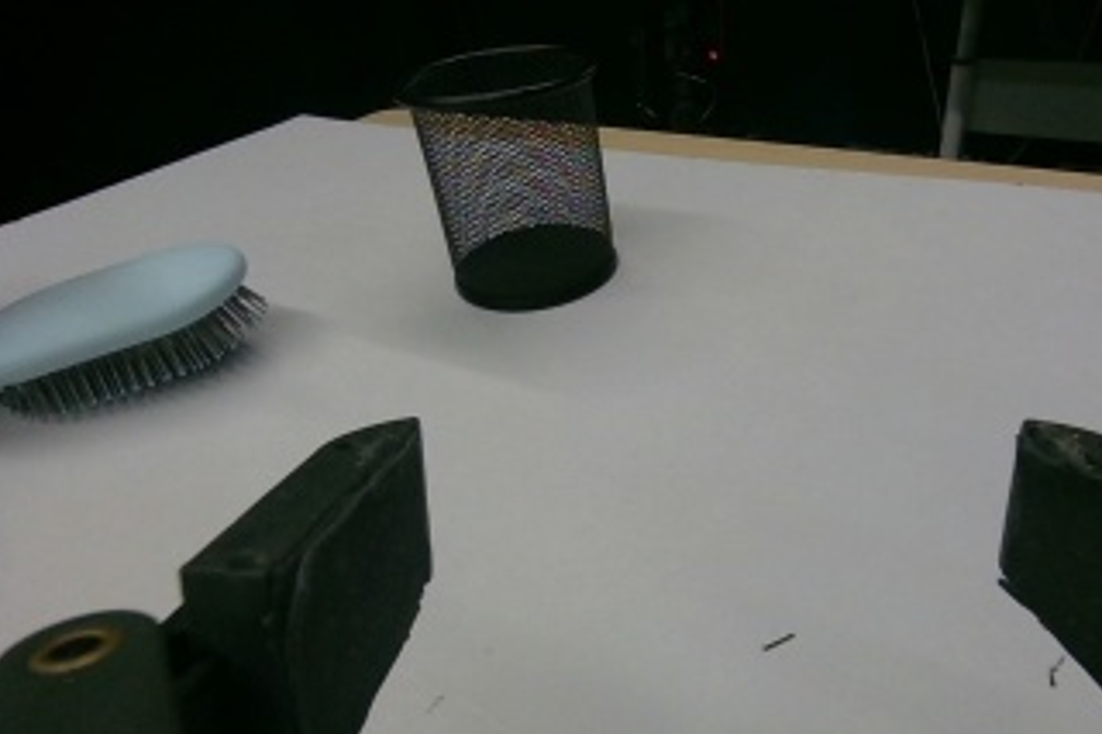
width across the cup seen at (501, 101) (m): 0.075
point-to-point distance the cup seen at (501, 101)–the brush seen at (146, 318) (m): 0.168
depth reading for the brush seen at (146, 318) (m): 0.301
